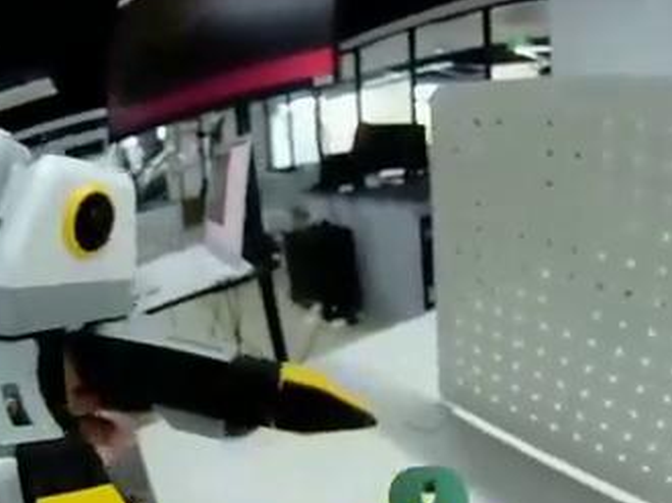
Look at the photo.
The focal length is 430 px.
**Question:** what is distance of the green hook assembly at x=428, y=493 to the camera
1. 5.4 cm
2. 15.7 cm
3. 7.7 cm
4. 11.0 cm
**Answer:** 4. 11.0 cm

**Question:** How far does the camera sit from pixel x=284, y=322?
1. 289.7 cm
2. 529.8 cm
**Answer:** 1. 289.7 cm

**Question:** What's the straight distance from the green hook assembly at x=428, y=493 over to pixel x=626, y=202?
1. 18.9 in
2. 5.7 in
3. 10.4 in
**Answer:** 3. 10.4 in

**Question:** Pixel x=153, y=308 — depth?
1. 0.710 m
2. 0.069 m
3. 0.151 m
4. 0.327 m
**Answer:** 1. 0.710 m

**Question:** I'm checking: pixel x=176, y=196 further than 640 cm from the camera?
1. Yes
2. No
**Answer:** 2. No

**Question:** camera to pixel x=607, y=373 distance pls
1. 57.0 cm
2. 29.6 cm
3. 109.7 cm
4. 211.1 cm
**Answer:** 2. 29.6 cm

